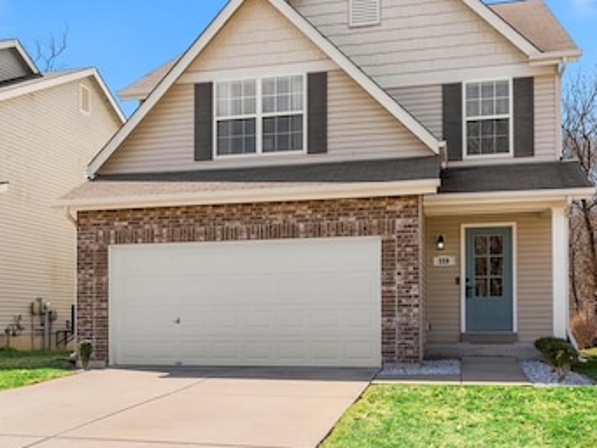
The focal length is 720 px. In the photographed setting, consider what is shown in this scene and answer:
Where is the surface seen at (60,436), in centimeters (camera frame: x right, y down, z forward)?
(-219, 196, 657)

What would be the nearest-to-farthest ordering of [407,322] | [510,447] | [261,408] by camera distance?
1. [510,447]
2. [261,408]
3. [407,322]

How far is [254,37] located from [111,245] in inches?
184

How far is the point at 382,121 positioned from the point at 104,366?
647cm

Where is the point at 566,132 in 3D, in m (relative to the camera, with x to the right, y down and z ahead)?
(11.00, -3.76, 29.98)

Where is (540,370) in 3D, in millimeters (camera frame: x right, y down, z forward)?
(3701, 2243, 11030)

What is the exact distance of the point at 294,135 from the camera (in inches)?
531

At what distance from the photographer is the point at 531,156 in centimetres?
1395

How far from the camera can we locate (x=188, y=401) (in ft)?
27.8

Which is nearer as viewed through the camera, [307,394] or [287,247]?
[307,394]

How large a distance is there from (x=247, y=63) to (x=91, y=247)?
443cm

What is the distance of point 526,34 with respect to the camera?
610 inches

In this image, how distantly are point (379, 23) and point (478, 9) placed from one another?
201cm

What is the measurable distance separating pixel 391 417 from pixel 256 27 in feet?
28.7

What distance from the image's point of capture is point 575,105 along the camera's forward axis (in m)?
30.0

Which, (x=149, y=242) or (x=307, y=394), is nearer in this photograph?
(x=307, y=394)

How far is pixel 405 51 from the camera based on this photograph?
14.8 meters

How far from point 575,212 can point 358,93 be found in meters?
20.1

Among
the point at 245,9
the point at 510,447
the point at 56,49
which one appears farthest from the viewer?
the point at 56,49

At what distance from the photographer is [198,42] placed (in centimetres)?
1359

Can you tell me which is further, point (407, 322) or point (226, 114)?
point (226, 114)

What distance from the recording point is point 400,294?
11.4 m

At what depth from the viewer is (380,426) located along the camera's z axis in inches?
265
